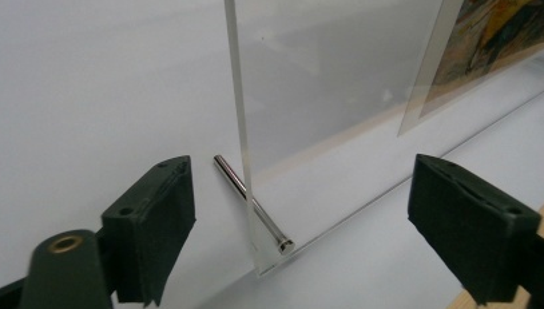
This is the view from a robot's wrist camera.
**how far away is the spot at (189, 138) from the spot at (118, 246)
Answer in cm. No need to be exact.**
12 cm.

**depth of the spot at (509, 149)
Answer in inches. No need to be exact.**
8 in.

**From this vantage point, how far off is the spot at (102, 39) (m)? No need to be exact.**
0.23 m.

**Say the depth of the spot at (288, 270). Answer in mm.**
139 mm.

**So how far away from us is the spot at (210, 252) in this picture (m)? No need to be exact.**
0.14 m.

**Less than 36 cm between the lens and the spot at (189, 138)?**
Yes.

